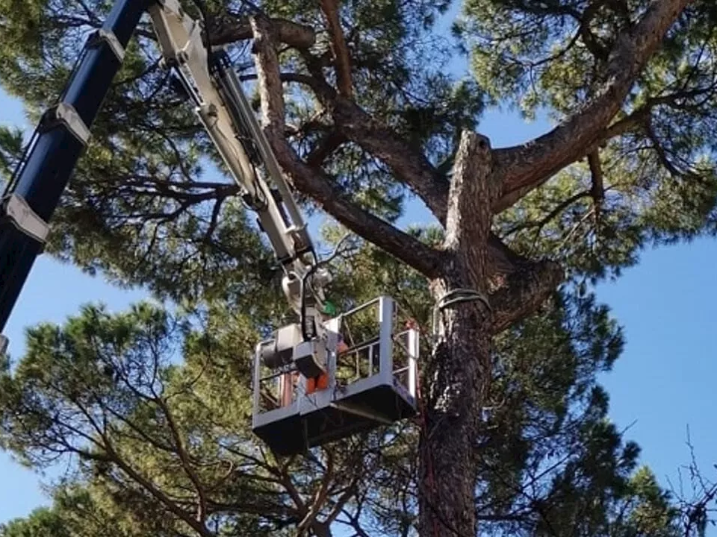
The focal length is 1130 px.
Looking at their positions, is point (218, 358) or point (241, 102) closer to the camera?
point (241, 102)

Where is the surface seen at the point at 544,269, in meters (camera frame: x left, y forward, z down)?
(-1.00, 6.13, 0.01)

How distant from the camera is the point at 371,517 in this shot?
7.38 m

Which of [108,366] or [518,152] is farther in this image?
[108,366]

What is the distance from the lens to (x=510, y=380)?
7797mm

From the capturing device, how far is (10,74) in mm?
7727

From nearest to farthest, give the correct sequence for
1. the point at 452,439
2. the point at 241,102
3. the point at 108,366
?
the point at 452,439 → the point at 241,102 → the point at 108,366

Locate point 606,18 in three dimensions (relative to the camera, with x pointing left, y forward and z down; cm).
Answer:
(-175, 808, -177)

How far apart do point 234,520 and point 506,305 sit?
9.96 ft

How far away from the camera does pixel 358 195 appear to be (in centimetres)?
847

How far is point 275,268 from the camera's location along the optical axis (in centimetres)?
802

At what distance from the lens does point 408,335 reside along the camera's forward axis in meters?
5.41

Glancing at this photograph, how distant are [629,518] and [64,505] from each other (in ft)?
12.8

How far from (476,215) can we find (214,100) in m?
1.54

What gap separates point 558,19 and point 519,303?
3.11 meters

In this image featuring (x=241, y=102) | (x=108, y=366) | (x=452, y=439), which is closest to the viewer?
(x=452, y=439)

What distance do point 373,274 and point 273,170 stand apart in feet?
6.81

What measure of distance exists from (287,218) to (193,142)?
6.25 feet

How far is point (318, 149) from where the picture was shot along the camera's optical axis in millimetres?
7527

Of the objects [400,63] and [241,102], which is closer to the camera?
[241,102]

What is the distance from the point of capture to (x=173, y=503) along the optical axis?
7.67 meters

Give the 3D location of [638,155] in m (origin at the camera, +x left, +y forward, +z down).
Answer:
(-2.09, 8.52, -0.84)

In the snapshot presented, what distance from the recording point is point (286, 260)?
627 centimetres
